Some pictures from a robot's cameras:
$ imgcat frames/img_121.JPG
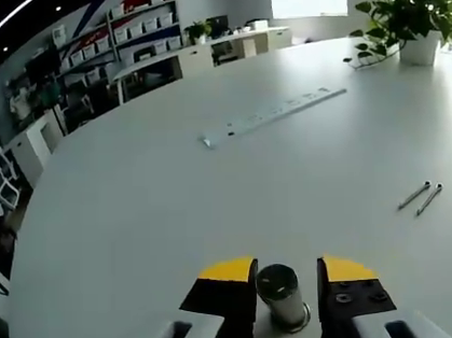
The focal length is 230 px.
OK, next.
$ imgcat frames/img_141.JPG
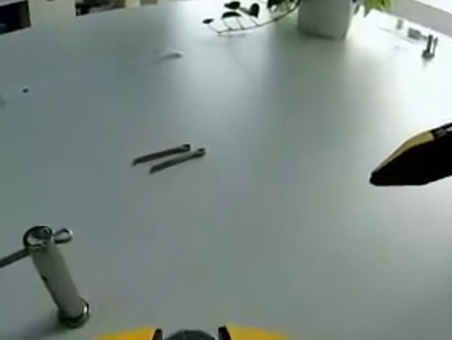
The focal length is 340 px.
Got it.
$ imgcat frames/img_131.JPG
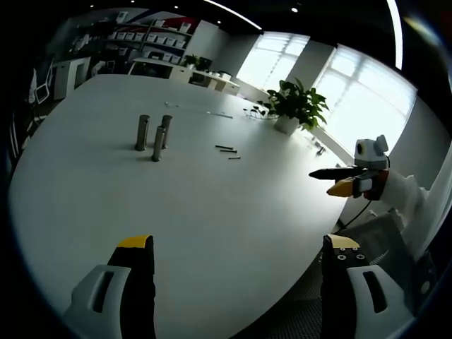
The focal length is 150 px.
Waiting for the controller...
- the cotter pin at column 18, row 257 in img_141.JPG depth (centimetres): 11.5
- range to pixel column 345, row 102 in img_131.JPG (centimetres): 181.4
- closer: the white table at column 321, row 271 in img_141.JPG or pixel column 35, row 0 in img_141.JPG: white table at column 321, row 271 in img_141.JPG
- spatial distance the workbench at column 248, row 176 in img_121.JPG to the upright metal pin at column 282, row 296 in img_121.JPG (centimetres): 17.7
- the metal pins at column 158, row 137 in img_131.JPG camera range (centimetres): 21.4
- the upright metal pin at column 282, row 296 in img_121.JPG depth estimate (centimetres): 8.9
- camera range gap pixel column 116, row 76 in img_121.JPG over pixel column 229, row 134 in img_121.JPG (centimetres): 219.6
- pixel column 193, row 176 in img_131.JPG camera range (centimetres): 25.5
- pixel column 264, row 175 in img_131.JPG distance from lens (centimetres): 37.0
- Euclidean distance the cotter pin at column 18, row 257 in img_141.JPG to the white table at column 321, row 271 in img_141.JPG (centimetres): 16.8
